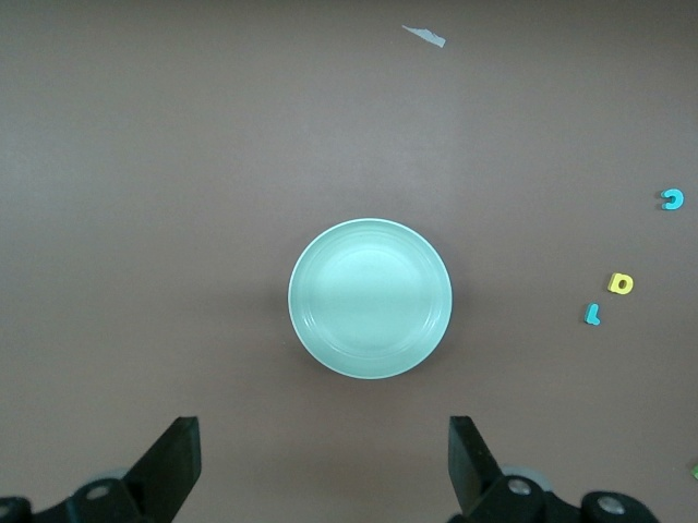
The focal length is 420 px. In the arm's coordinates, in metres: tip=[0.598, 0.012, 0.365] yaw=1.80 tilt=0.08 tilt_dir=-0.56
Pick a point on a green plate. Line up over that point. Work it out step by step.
Green plate: at (369, 288)
Going straight down, the gripper lands at: (360, 274)
Error right in the picture ≈ 0.010 m
Error up in the picture ≈ -0.017 m
Picture right, in the arm's axes = (cos(yaw), sin(yaw)) = (cos(1.80), sin(1.80)) = (-0.227, 0.974)
Picture up, in the arm's axes = (-sin(yaw), cos(yaw)) = (-0.974, -0.227)
Move = error right * picture right + error up * picture up = 0.010 * (-0.227, 0.974) + (-0.017) * (-0.974, -0.227) = (0.014, 0.014) m
Goal = tip + move = (0.598, 0.012) + (0.014, 0.014) = (0.612, 0.026) m
Length of the move = sqrt(0.014^2 + 0.014^2) = 0.01980 m
Lined up to begin with (within 0.02 m)? 0.01980 < 0.02, so yes
